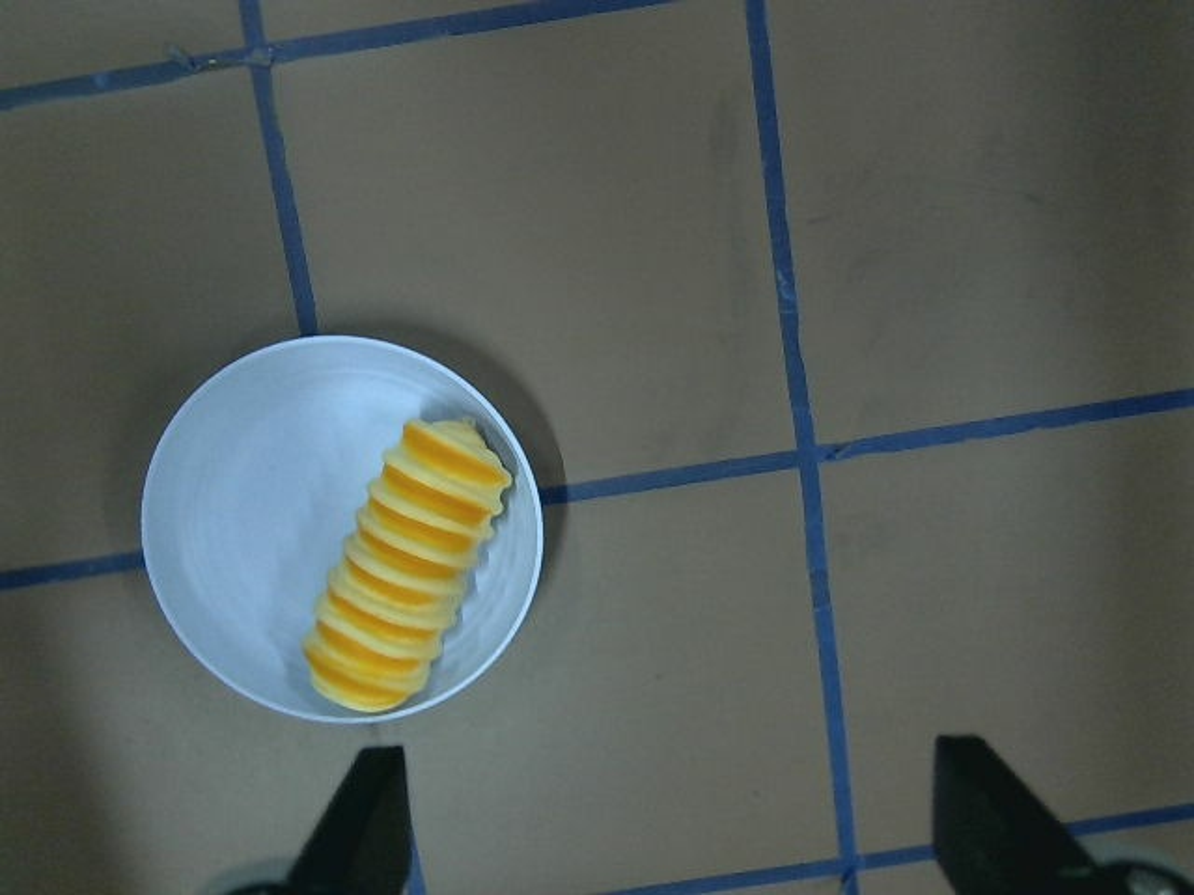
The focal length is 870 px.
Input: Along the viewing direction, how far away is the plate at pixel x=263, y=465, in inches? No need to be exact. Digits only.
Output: 18
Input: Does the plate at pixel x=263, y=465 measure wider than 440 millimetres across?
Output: No
